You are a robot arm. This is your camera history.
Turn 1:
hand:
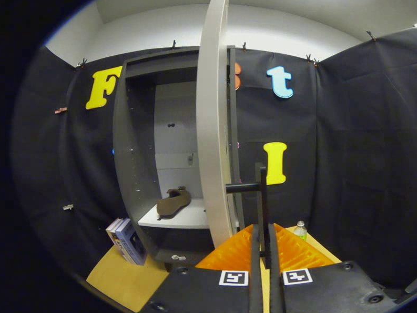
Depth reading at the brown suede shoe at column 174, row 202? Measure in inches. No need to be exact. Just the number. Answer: 22
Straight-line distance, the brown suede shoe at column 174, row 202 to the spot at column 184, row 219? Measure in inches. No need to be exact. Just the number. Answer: 3
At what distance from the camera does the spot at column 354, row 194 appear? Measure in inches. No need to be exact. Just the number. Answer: 27
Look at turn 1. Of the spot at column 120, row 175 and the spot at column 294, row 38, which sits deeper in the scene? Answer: spot at column 294, row 38
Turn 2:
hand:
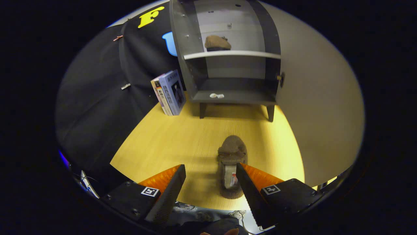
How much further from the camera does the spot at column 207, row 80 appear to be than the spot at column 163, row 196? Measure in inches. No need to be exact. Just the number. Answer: 20
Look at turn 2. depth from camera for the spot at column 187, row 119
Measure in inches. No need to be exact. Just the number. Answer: 20
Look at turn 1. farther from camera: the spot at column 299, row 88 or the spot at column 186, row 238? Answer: spot at column 299, row 88
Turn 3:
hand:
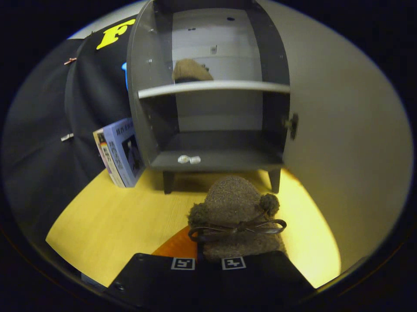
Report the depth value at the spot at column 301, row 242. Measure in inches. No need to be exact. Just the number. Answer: 8
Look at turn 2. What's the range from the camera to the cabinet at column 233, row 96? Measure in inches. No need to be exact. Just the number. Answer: 16
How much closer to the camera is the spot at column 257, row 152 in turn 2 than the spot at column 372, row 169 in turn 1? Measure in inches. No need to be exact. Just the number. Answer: 10
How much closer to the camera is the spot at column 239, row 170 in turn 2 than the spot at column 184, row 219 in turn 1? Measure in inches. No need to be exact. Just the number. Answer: 15
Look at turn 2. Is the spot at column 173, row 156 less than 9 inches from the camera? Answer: No.
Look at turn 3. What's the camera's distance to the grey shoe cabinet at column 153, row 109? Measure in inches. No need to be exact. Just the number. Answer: 13
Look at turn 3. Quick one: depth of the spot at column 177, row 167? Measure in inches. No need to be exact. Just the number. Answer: 13
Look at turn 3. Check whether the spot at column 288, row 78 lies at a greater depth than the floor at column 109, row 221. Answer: No.
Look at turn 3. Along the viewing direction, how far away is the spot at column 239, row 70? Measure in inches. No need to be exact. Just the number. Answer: 17
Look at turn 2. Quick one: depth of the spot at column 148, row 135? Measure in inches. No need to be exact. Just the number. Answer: 18
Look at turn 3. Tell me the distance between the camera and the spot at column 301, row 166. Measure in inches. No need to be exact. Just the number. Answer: 9
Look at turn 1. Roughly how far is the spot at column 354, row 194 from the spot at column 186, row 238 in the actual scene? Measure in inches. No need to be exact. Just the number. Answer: 37
